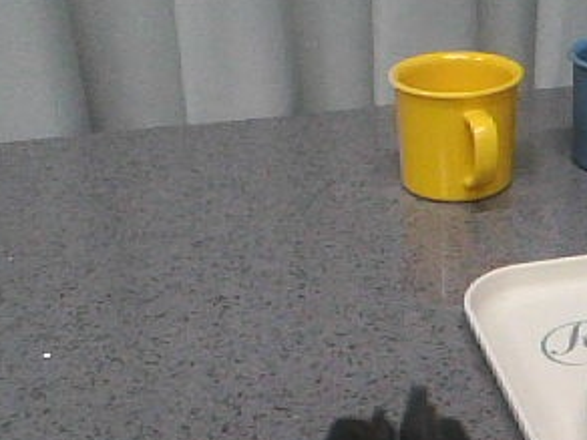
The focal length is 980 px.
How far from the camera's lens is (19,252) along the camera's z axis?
56.2 centimetres

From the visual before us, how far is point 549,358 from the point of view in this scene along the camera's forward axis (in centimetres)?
41.6

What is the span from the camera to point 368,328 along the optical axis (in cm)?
45.7

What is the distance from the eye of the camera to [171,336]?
1.527ft

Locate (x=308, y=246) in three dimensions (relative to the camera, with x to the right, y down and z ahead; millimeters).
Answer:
(8, 14, 539)

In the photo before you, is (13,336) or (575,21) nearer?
(13,336)

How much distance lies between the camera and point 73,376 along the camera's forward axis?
1.455 ft

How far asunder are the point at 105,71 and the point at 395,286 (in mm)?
330

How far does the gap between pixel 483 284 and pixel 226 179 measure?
22.5cm

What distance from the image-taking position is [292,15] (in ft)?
2.361

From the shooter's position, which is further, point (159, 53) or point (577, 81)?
point (159, 53)

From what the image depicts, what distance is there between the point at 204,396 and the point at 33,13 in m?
0.366

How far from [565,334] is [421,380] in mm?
72

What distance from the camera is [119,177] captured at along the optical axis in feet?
2.135

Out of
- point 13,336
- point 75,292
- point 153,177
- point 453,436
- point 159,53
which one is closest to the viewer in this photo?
point 453,436

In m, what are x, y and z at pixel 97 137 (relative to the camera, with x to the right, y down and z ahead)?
(-0.137, -0.058, 0.720)

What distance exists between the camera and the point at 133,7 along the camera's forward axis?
0.710 m

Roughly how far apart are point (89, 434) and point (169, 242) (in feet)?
0.561

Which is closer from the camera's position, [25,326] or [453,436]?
[453,436]

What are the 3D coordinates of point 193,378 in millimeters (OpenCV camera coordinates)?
(-43, 69, 432)

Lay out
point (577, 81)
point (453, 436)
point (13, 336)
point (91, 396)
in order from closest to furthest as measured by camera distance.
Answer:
point (453, 436)
point (91, 396)
point (13, 336)
point (577, 81)

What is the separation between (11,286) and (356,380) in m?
0.204

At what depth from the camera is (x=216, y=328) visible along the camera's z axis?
46.9 centimetres
